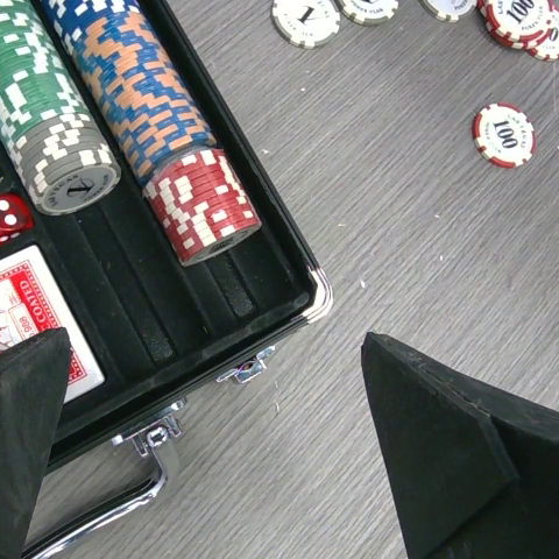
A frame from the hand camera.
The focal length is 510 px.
[INFO] sideways offset of the chrome handle seen at (153, 437) from fingertips: 25 millimeters left
[INFO] depth reading for the chrome handle seen at (153, 437): 203 millimeters
